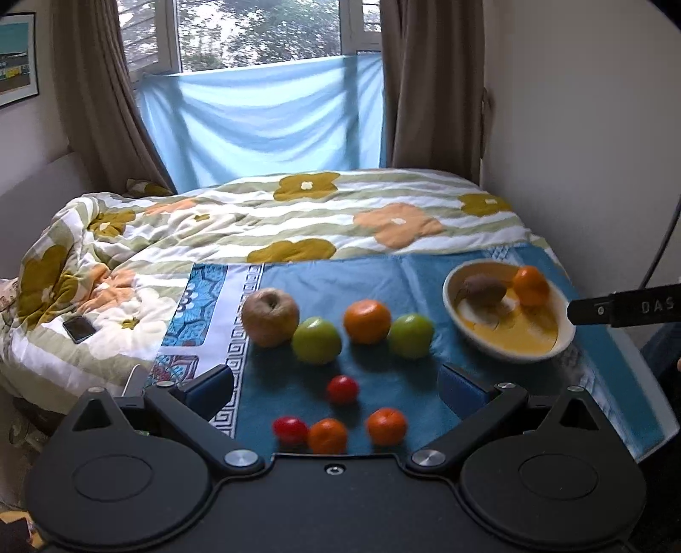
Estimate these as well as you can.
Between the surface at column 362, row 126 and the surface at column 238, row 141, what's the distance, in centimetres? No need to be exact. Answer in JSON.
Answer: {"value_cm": 68}
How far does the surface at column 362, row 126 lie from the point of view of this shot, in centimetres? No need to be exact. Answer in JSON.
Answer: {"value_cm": 156}
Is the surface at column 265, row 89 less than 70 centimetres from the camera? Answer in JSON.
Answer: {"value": false}
